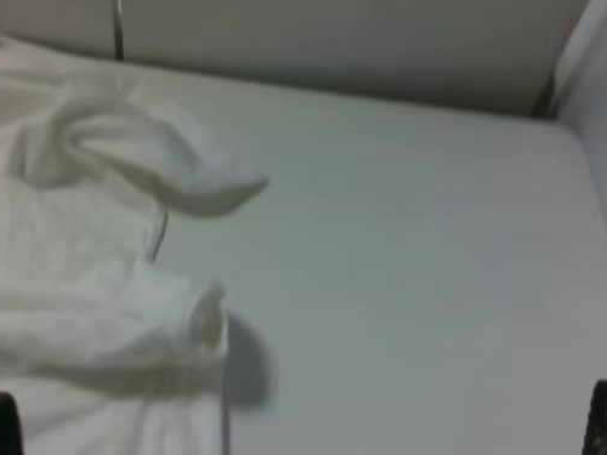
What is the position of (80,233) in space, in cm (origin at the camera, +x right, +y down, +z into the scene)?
(-15.3, 0.4, 49.8)

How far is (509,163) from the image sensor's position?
24.34 inches

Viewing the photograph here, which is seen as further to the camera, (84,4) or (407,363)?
(84,4)

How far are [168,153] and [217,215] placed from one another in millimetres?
65

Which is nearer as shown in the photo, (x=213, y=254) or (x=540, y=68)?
(x=213, y=254)

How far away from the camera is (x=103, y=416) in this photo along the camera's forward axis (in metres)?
0.423

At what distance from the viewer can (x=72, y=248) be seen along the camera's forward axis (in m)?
0.489

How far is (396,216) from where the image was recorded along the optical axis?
563mm

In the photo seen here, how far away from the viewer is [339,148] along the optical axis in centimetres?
60.2

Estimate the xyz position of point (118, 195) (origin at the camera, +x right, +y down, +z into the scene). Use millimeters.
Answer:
(-134, -23, 526)

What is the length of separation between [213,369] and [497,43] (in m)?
0.391

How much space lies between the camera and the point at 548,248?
1.850 ft

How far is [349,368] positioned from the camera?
1.543ft

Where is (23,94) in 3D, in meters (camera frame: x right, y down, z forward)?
(-0.218, -0.104, 0.572)

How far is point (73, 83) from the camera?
592 mm

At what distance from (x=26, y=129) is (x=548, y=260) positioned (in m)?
0.403

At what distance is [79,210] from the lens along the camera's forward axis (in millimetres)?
512

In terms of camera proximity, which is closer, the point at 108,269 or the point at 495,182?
the point at 108,269

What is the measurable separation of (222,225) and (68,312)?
131mm

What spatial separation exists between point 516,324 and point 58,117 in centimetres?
37.0

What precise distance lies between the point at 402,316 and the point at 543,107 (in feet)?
1.002
